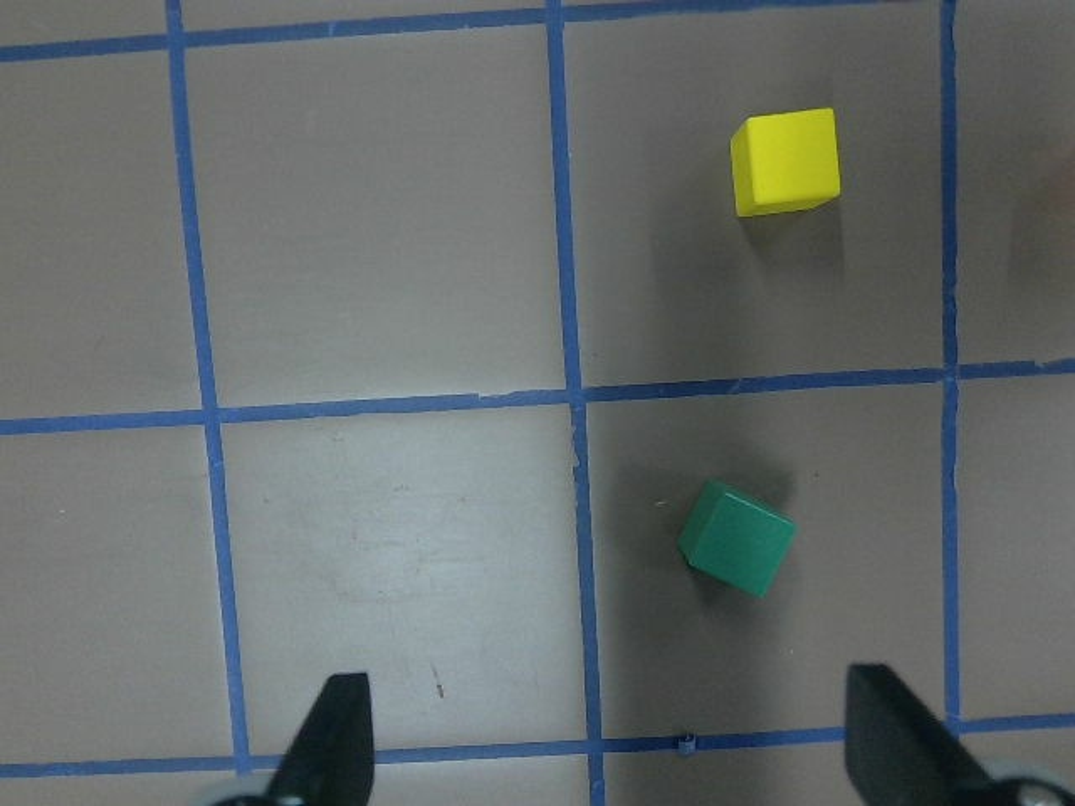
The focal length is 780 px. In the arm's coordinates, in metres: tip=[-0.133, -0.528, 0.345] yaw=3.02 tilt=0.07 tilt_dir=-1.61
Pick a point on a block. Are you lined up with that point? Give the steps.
Block: pixel (785, 160)
Spot straight below the gripper: (569, 471)
Gap right in the picture ≈ 0.125 m
Gap up in the picture ≈ 0.183 m
Picture right, in the arm's axes = (cos(yaw), sin(yaw)) = (cos(3.02), sin(3.02)) = (-0.993, 0.121)
Picture up, in the arm's axes = (-sin(yaw), cos(yaw)) = (-0.121, -0.993)
Move = gap right × picture right + gap up × picture up = 0.125 × (-0.993, 0.121) + 0.183 × (-0.121, -0.993) = (-0.146, -0.167) m
New position = tip + move = (-0.133, -0.528) + (-0.146, -0.167) = (-0.279, -0.695) m
Length of the move = √((-0.146)² + (-0.167)²) = 0.222 m
Lined up (within 0.02 m)? 0.222 ≥ 0.02, so no
